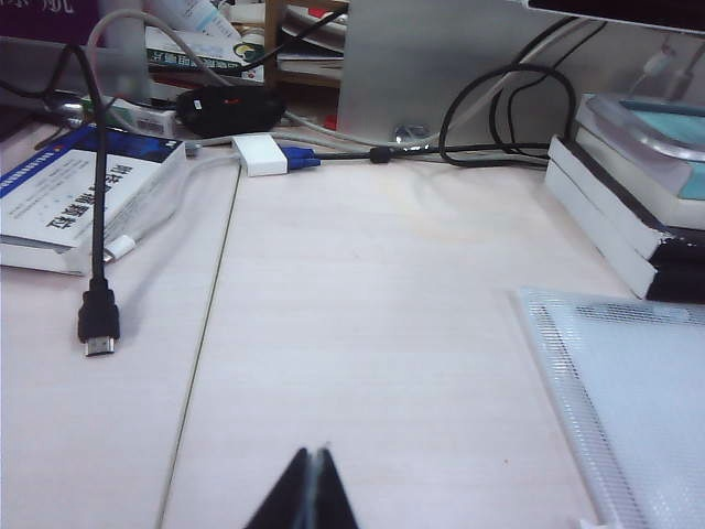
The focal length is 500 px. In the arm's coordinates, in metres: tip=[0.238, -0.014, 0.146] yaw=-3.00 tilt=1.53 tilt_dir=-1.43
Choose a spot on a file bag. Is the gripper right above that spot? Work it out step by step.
File bag: pixel (639, 408)
Spot straight below the gripper: below the image
Offset right in the image ≈ 0.183 m
Offset up in the image ≈ 0.147 m
Image right, in the arm's axes = (cos(yaw), sin(yaw)) = (cos(-3.00), sin(-3.00)) = (-0.990, -0.141)
Image up, in the arm's axes = (-sin(yaw), cos(yaw)) = (0.141, -0.990)
Move = offset right × image right + offset up × image up = 0.183 × (-0.990, -0.141) + 0.147 × (0.141, -0.990) = (-0.160, -0.171) m
Goal = tip + move = (0.238, -0.014) + (-0.160, -0.171) = (0.078, -0.185) m
Length of the move = √((-0.160)² + (-0.171)²) = 0.234 m
Lined up (within 0.02 m)? 0.234 ≥ 0.02, so no
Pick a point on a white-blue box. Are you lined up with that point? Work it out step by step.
White-blue box: pixel (66, 209)
Spot straight below the gripper: below the image
Offset right in the image ≈ -0.183 m
Offset up in the image ≈ 0.244 m
Image right, in the arm's axes = (cos(yaw), sin(yaw)) = (cos(-3.00), sin(-3.00)) = (-0.990, -0.141)
Image up, in the arm's axes = (-sin(yaw), cos(yaw)) = (0.141, -0.990)
Move = offset right × image right + offset up × image up = -0.183 × (-0.990, -0.141) + 0.244 × (0.141, -0.990) = (0.216, -0.216) m
Goal = tip + move = (0.238, -0.014) + (0.216, -0.216) = (0.454, -0.230) m
Length of the move = √(0.216² + (-0.216)²) = 0.305 m
Lined up (within 0.02 m)? 0.305 ≥ 0.02, so no
